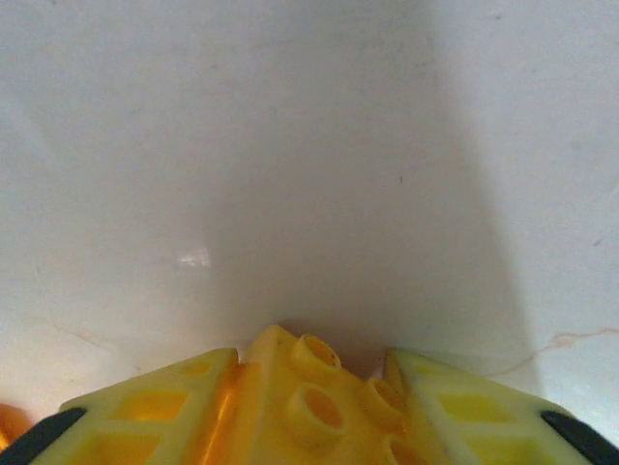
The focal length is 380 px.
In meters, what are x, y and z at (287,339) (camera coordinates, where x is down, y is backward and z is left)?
(0.023, -0.083, 0.004)

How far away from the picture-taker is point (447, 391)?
71 mm

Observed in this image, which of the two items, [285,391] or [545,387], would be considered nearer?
[285,391]

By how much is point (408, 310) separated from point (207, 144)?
0.055m

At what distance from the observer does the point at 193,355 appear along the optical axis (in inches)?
3.96

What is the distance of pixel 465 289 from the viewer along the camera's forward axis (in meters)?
0.079

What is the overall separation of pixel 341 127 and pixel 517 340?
0.061 metres

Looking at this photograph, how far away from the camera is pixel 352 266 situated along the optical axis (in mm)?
80

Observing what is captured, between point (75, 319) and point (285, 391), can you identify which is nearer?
point (285, 391)

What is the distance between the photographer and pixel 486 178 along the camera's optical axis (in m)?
0.068

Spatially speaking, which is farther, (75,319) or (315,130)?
(75,319)

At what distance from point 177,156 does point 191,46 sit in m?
0.020

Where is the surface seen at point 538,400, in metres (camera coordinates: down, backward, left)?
(0.030, -0.068, -0.041)

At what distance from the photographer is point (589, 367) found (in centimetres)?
8.4

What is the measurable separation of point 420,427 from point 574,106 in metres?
0.059

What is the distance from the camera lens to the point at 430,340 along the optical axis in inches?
3.42

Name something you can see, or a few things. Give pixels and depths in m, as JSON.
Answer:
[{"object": "yellow brick", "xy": [315, 407], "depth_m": 0.068}]

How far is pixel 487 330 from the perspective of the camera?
83mm
